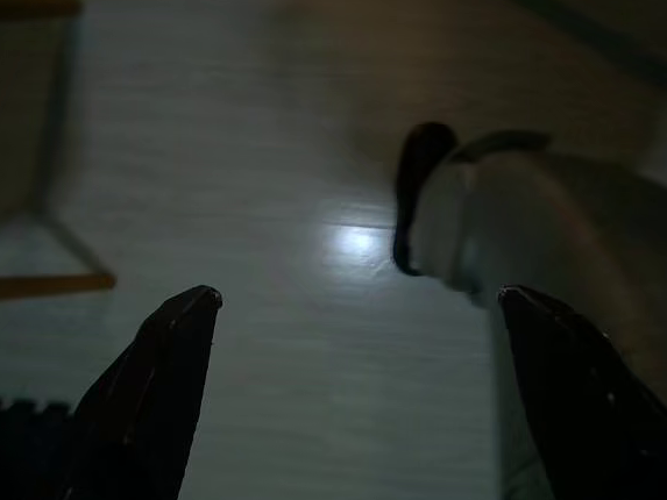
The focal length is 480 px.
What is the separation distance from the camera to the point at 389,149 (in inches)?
23.08

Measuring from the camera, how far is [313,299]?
61.5cm

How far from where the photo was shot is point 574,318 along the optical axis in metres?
0.09

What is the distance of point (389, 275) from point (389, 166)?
5.40 inches

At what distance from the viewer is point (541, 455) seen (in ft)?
0.29

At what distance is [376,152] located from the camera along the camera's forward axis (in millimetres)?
584

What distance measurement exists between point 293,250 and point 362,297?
0.351 ft

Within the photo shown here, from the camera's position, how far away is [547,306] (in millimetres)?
94

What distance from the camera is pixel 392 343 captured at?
0.63 meters

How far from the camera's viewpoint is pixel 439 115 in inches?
22.45

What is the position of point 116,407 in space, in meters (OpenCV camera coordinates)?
(-0.032, 0.023, 0.069)

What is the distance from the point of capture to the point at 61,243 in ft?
2.15

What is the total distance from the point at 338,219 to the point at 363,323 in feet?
0.46

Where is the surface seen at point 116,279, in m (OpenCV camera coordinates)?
(-0.296, 0.041, 0.646)

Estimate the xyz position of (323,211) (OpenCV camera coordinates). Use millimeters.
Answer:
(-13, -49, 597)

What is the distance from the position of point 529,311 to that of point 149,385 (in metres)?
0.07
